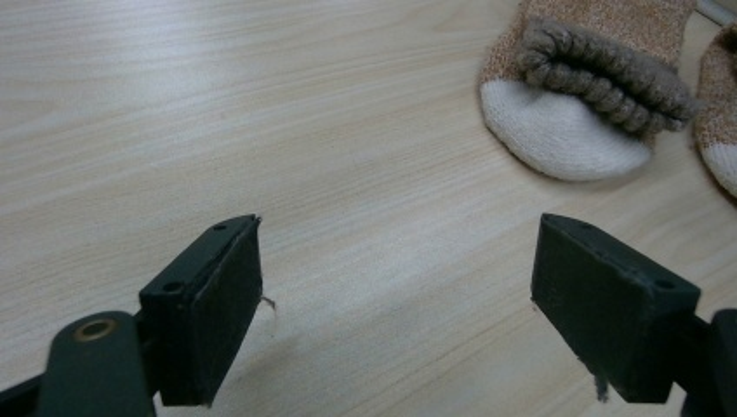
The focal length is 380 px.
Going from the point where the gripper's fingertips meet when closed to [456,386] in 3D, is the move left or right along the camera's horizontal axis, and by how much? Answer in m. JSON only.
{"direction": "right", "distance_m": 0.019}

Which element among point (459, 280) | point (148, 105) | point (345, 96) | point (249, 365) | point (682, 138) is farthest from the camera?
point (682, 138)

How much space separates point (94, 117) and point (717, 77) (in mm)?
346

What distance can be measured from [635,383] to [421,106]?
153mm

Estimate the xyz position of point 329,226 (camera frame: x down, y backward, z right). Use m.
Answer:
(0.007, -0.146, -0.015)

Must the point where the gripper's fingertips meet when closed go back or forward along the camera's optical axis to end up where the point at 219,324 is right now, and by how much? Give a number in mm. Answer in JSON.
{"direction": "back", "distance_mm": 39}

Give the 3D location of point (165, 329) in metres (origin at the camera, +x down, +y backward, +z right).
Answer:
(0.020, -0.064, -0.034)

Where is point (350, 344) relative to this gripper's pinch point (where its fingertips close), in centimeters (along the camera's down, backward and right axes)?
(3.7, -1.0, -1.6)

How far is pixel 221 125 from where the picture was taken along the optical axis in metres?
0.164

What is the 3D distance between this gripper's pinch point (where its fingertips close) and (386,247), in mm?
33

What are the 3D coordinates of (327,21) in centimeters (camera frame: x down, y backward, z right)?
(-11.0, -22.1, -2.4)

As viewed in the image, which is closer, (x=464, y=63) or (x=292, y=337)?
(x=292, y=337)

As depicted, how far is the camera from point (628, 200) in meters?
0.180

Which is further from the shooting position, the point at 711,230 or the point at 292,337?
the point at 711,230

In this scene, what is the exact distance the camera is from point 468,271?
0.477ft

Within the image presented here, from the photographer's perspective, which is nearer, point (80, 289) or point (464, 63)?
point (80, 289)

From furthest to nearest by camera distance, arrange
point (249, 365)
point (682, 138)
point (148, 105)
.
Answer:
point (682, 138), point (148, 105), point (249, 365)

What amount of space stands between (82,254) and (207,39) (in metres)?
0.125

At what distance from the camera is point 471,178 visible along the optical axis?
0.172 m

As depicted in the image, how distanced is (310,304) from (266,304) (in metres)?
0.014

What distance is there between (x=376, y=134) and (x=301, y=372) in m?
0.108

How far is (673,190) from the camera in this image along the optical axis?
189 millimetres

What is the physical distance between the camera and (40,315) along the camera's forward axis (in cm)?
11.3

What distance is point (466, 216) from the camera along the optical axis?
16.0 cm

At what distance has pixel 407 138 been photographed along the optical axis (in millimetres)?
179

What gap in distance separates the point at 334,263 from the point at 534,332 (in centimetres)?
7.7

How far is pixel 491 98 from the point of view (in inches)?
7.69
